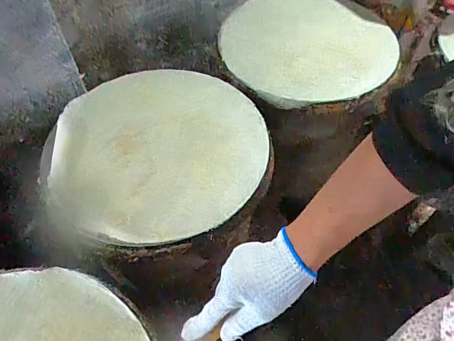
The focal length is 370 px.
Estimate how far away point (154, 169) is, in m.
0.641
